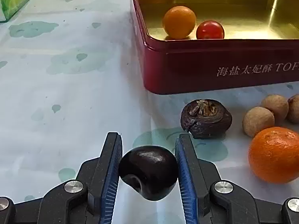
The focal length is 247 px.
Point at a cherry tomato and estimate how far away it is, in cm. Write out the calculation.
Position in the image: (210, 30)
Edges: (196, 30), (224, 30)
Size in the image = 224 - 196 = 28 px
Real size: about 2.9 cm
Distance = focal length * real size / size in the image = 247 * 2.9 / 28 = 25.6 cm
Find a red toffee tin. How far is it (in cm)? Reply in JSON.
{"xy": [246, 70], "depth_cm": 20.4}
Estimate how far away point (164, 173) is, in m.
0.101
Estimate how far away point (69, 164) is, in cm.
15.2
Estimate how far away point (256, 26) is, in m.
0.309
